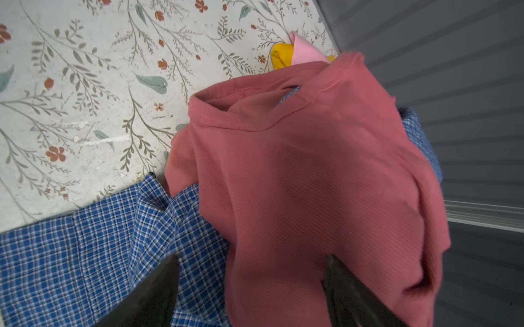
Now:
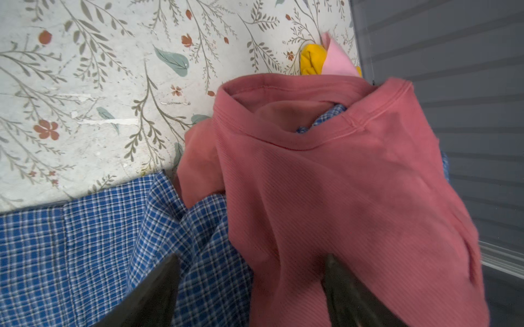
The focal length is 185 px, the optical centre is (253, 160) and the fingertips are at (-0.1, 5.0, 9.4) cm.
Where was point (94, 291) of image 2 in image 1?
[106, 289]
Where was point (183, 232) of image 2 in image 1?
[167, 218]
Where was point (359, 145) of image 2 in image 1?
[311, 114]
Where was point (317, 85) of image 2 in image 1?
[282, 76]
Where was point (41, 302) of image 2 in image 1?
[62, 299]
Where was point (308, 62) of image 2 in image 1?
[278, 60]
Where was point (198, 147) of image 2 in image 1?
[180, 149]
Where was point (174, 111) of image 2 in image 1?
[159, 123]
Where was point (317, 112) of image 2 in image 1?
[279, 98]
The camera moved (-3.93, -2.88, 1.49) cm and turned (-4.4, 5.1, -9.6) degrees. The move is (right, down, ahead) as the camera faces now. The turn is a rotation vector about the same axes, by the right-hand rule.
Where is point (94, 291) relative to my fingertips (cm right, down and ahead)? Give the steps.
In image 1: (106, 289)
Lens distortion: small
Corrected for the turn = (106, 289) rotated by (4.4, -5.1, 9.6) degrees = (65, 250)
Disparity in y = 250 − 291 = -41 px
Pixels from centre = 250 − 160 = 90 px
Depth = (focal length × move down − pixels from centre × move ahead) ÷ disparity = (185 × (-2.88) − 90 × 1.49) ÷ (-41) = (-532.8 − 134.1) ÷ (-41) = -666.9 ÷ (-41) = 16.3 cm
Right of the camera ≈ -14.1 cm
Down from the camera ≈ 10.9 cm
Offset = (right, down, depth) − fingertips = (-14.1, 10.9, 16.3) − (-0.1, 5.0, 9.4) = (-14.0, 5.9, 6.9) cm
Is that point where the fingertips would close? no
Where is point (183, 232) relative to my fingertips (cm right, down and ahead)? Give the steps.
In image 1: (167, 218)
Lens distortion: small
Corrected for the turn = (167, 218) rotated by (4.4, -5.1, 9.6) degrees = (140, 188)
Disparity in y = 188 − 232 = -44 px
Pixels from centre = 188 − 160 = 28 px
Depth = (focal length × move down − pixels from centre × move ahead) ÷ disparity = (185 × (-2.88) − 28 × 1.49) ÷ (-44) = (-532.8 − 41.72) ÷ (-44) = -574.52 ÷ (-44) = 13.1 cm
Right of the camera ≈ -5.0 cm
Down from the camera ≈ 4.8 cm
Offset = (right, down, depth) − fingertips = (-5.0, 4.8, 13.1) − (-0.1, 5.0, 9.4) = (-4.9, -0.2, 3.7) cm
Is that point where the fingertips would close? no
